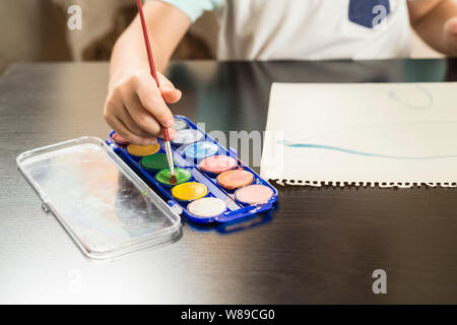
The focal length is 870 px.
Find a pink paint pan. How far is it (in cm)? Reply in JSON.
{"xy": [254, 194], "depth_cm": 67.3}
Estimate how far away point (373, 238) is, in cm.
63.6
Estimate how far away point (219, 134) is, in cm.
78.9
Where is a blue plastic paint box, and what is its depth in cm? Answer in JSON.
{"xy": [197, 175], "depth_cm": 70.4}
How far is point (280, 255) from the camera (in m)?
0.622
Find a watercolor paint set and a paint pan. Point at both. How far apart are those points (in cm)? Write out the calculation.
Watercolor paint set: pixel (142, 188), depth ≈ 69.3 cm
Paint pan: pixel (217, 164), depth ≈ 71.3 cm
Difference across the image ≈ 6.3 cm
Depth difference = 71.3 - 69.3 = 2.0 cm
Total distance = sqrt(difference across the image^2 + depth difference^2) = sqrt(6.3^2 + 2.0^2) = 6.6 cm
